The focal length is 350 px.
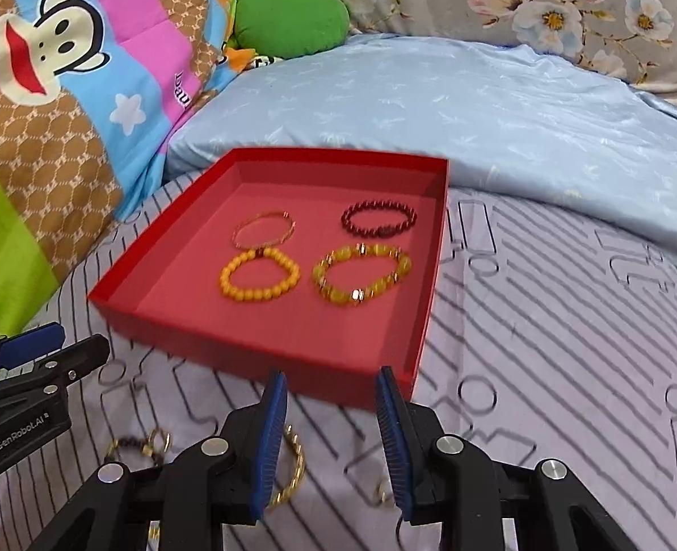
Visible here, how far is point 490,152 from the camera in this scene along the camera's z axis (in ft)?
1.185

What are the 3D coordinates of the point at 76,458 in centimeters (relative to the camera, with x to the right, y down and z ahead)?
(-19.0, 13.0, 17.6)

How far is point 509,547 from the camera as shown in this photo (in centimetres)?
12.7

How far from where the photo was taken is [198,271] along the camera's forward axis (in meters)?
0.302

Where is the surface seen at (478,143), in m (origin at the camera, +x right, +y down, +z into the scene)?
(0.167, -0.158, 0.376)

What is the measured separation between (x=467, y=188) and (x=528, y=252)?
0.356 feet

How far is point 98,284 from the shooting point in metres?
0.229

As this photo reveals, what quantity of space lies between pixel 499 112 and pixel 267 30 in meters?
0.680

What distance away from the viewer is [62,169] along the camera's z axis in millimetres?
313

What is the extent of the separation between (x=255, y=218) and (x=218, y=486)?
1.015 ft

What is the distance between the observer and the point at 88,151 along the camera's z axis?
13.20 inches

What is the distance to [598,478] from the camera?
0.469ft

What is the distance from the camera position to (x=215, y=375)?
0.224 m

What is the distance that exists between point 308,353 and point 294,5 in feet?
3.267

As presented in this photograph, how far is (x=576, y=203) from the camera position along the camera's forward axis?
1.038 feet

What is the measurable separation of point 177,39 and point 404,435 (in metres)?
0.662

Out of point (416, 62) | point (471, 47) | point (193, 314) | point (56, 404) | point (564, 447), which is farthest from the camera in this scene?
point (471, 47)

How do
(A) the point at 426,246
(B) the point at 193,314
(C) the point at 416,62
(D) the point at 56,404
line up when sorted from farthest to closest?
(C) the point at 416,62 → (A) the point at 426,246 → (B) the point at 193,314 → (D) the point at 56,404

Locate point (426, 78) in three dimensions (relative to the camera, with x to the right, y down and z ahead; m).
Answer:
(0.170, -0.381, 0.588)

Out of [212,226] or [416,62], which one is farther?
[416,62]

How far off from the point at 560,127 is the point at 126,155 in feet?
2.066

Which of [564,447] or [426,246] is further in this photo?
[426,246]

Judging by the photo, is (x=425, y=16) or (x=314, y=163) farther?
(x=425, y=16)
